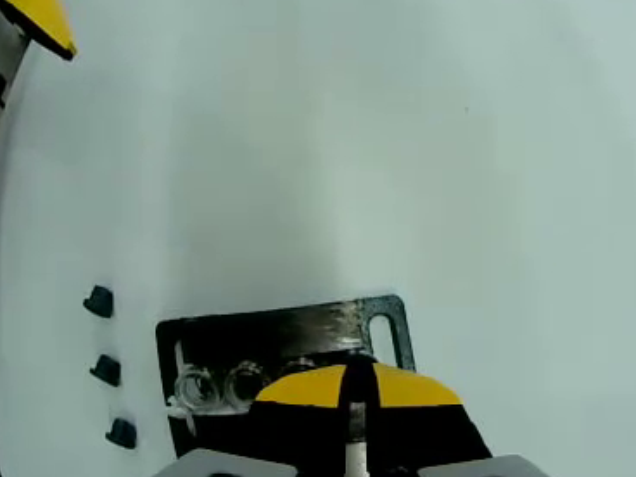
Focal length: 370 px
the spot at pixel column 201, row 284 distance from lens (m) ... 0.20
distance from the spot at pixel column 510, row 313 to the spot at pixel column 256, row 82 (m) ... 0.23
depth to the spot at pixel column 510, row 313 (m) ... 0.20
the spot at pixel column 165, row 182 to the spot at pixel column 515, row 152 dist (m) ... 0.24
